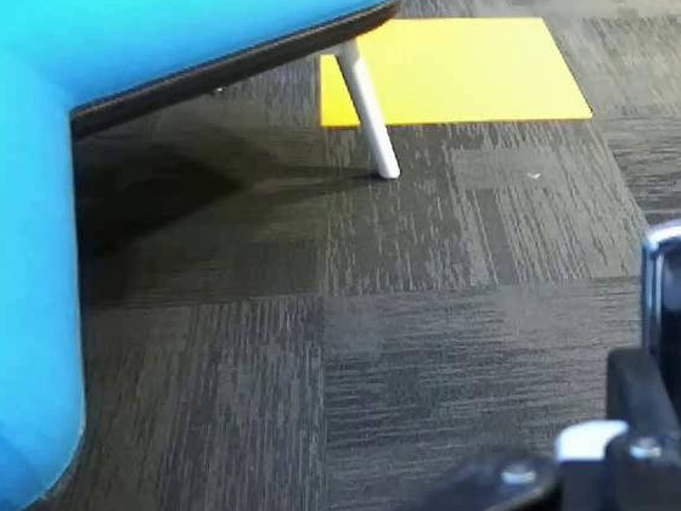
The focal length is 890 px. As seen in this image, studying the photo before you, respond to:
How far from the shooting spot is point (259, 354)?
147.3 cm

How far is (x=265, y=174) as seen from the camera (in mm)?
1917

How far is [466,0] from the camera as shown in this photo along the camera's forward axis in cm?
267.8

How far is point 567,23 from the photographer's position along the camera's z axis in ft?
8.27

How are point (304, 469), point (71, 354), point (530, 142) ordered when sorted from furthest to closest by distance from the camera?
point (530, 142)
point (304, 469)
point (71, 354)

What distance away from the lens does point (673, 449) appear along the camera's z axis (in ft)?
0.40

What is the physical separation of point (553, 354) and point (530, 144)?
699mm

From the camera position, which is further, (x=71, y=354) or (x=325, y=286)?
(x=325, y=286)

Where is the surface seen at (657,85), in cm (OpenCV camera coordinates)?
(79.5, -43.4, 218.2)

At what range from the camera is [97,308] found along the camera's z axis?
1.59 metres

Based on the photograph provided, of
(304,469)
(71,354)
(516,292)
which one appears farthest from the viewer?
(516,292)

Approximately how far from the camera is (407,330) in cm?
149.0

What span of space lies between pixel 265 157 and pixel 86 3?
2.208 ft

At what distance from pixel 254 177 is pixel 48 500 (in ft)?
3.98

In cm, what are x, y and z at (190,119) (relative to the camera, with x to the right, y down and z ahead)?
(-32.2, -29.9, 212.0)

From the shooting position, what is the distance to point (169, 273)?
165.9 centimetres

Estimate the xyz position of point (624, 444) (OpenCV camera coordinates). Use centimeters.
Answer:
(4.0, 2.7, 12.1)

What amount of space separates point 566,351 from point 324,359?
1.283 feet

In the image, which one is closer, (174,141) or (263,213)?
(263,213)

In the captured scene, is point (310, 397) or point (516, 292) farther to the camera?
point (516, 292)

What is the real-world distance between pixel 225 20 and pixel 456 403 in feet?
2.20

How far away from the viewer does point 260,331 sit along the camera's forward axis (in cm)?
151.7

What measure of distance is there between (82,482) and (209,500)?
0.18m
